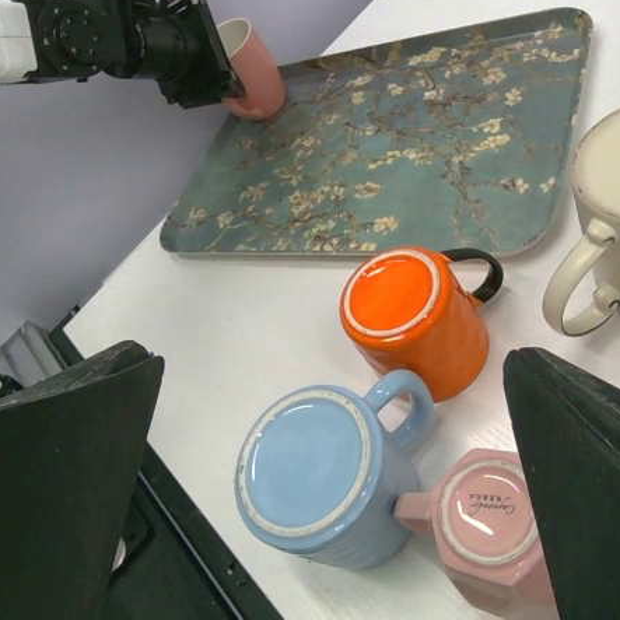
[request] If a ripple spread out evenly in all directions from the camera, which object would it pass first, the orange mug seen at (412, 319) or the pink mug seen at (251, 59)?
[a] the pink mug
[b] the orange mug
[reply] [b] the orange mug
[request] Reading this image like a line of English text, which would you reach first, the orange mug seen at (412, 319) or the pink mug seen at (251, 59)?
[a] the pink mug
[b] the orange mug
[reply] [a] the pink mug
[request] Of the statements the pink mug seen at (251, 59) is nearer or the orange mug seen at (412, 319) is nearer, regarding closeness to the lens, which one is an error?
[a] the orange mug is nearer
[b] the pink mug is nearer
[reply] [b] the pink mug is nearer
[request] In a NumPy image array indexed as img[row, col] with row 0 at the top, is the row index of the orange mug seen at (412, 319) larger than that of the blue mug seen at (325, 469)?
[a] yes
[b] no
[reply] [b] no
[request] To drag a selection box from the center of the blue mug seen at (325, 469) to the center of the orange mug seen at (412, 319) in top-origin pixel coordinates, would the y displacement be positive or negative?
[a] negative
[b] positive
[reply] [a] negative
[request] In photo terms, if a rope tied to the orange mug seen at (412, 319) is pulled rightwards, does the orange mug seen at (412, 319) move toward the centre or away from the centre?
[a] away from the centre
[b] toward the centre
[reply] [a] away from the centre
